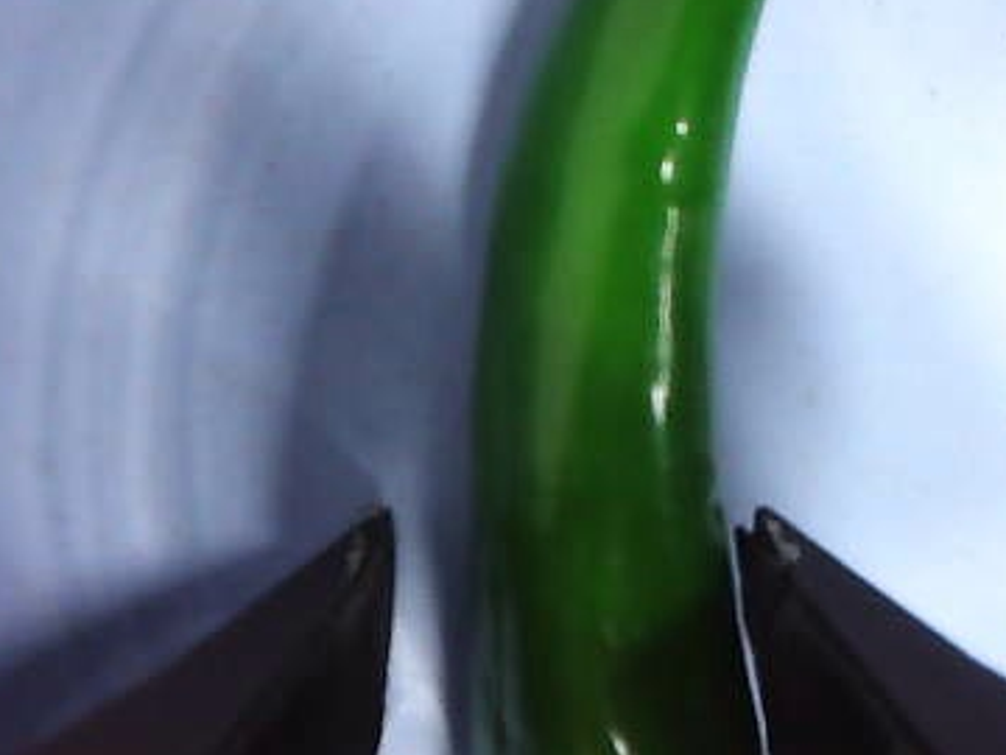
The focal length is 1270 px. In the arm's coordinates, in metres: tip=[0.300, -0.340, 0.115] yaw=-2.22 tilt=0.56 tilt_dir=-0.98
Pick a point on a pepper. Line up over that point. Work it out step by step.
Pepper: at (638, 267)
Spot straight below the gripper: (570, 554)
Offset right in the picture ≈ 0.004 m
Offset up in the picture ≈ 0.028 m
Picture right, in the arm's axes = (cos(yaw), sin(yaw)) = (cos(-2.22), sin(-2.22)) = (-0.605, -0.797)
Picture up, in the arm's axes = (-sin(yaw), cos(yaw)) = (0.797, -0.605)
Move = offset right · picture right + offset up · picture up = 0.004 · (-0.605, -0.797) + 0.028 · (0.797, -0.605) = (0.020, -0.020) m
Target = tip + move = (0.300, -0.340) + (0.020, -0.020) = (0.320, -0.360) m
Length of the move = √(0.020² + (-0.020)²) = 0.028 m
Lined up before the move (within 0.02 m)? 0.028 ≥ 0.02, so no
